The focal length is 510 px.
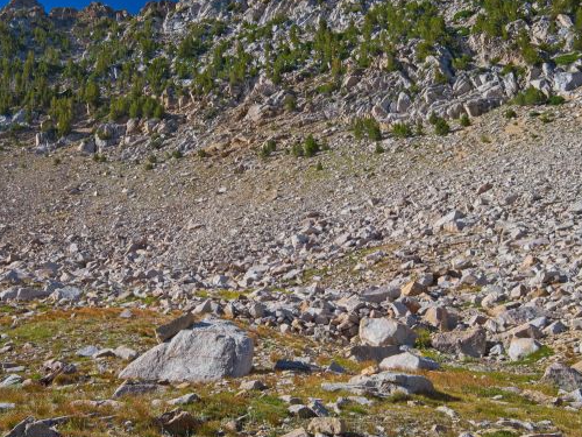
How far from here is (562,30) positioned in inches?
1710

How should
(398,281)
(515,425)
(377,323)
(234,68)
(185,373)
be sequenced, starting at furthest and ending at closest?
(234,68) > (398,281) > (377,323) > (185,373) > (515,425)

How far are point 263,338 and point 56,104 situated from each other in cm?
5633

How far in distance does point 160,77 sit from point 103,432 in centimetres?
6182

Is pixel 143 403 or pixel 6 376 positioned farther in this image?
pixel 6 376

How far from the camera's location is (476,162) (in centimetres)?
3047

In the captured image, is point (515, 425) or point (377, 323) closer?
point (515, 425)

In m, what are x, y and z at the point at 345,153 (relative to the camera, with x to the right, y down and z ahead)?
(4.00, -4.98, 39.15)

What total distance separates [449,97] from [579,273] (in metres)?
28.6

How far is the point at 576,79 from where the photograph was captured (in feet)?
122

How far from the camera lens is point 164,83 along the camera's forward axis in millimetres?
61904

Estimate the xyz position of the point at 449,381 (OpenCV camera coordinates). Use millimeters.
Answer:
(3369, 3477, 11743)

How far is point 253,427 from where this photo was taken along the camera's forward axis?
8.58 metres

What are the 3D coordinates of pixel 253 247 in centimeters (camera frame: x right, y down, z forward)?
(-201, 148, 2670)

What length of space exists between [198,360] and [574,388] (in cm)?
799

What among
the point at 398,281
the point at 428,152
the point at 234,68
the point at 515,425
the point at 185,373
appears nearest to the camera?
the point at 515,425

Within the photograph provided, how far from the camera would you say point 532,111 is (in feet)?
116

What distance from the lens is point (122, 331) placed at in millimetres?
16061

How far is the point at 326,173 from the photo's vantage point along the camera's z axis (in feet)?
119

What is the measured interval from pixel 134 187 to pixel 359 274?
87.3ft

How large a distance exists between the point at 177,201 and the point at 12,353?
79.7 feet

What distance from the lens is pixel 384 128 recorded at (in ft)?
138

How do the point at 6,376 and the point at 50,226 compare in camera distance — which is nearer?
the point at 6,376
